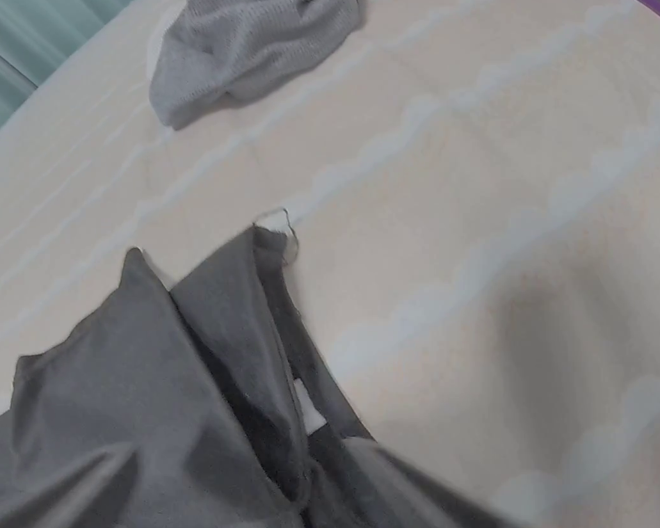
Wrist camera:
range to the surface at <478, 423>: 109 millimetres
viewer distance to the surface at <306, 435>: 117 millimetres
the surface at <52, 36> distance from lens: 837 millimetres
